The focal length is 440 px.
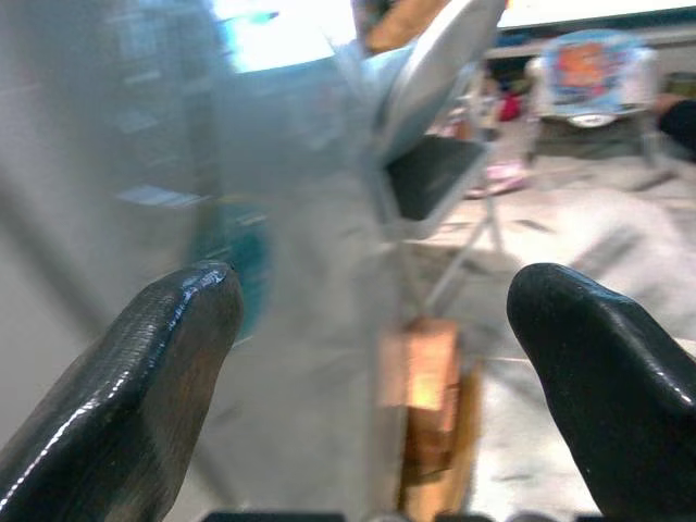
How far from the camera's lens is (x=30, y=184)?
0.427 ft

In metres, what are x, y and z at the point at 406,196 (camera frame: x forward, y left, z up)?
(0.868, -0.106, 0.125)

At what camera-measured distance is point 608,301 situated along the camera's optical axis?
0.07 metres

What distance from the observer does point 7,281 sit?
0.448 ft

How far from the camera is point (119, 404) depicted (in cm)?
5.7

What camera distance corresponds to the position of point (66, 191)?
0.14 m

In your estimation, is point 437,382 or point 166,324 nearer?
point 166,324

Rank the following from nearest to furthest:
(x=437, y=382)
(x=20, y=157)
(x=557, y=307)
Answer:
(x=557, y=307) → (x=20, y=157) → (x=437, y=382)

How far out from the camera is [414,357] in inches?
31.97

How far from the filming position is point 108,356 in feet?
0.20

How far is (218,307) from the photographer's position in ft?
0.28

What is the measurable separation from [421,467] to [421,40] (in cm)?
72.4

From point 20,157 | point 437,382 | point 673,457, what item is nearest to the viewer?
point 673,457

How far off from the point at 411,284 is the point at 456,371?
18.6cm

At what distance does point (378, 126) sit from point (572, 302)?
642 millimetres

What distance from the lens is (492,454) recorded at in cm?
83.9

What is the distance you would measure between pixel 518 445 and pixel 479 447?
2.90 inches

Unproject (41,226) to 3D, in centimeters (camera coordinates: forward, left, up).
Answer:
(13.4, 9.5, 1.0)

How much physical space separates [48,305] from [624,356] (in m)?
0.16

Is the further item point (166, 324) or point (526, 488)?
point (526, 488)

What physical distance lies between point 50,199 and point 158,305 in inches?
3.69

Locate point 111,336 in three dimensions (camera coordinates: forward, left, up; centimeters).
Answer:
(6.5, 3.5, -1.1)

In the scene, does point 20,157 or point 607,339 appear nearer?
point 607,339
